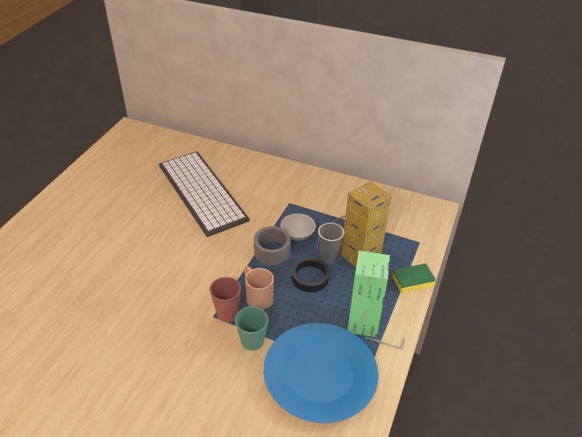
(1) Tell me how far into the scene the keyboard near <203, 193> sits, measured from the camera.
A) 1.7 m
B) 2.7 m
Solution: A
(2) From where this photo was taken, how far away is the cup near <327, 246>?
A) 1.5 m
B) 3.4 m
C) 2.2 m
D) 5.1 m
Solution: A
(3) How much distance separates the camera from the surface at <313, 100>?
A) 2.9 m
B) 1.7 m
Solution: B
(4) Does the camera see the surface at <285, 348> at a greater distance than the surface at <455, 180>?
A) Yes
B) No
Solution: B
(5) Depth-wise, the mug near <259, 281> or the surface at <410, 372>: which comes first?
A) the mug near <259, 281>
B) the surface at <410, 372>
Solution: A
(6) which is nearer, the surface at <355, 183> or the surface at <308, 388>
A) the surface at <308, 388>
B) the surface at <355, 183>
Solution: A
(7) Determine whether the box near <365, 221> is positioned at a distance of less than 3.4 m from the camera.
A) Yes
B) No
Solution: A
(8) What's the camera's distance to the surface at <403, 275>?
A) 3.0 m
B) 1.5 m
Solution: B
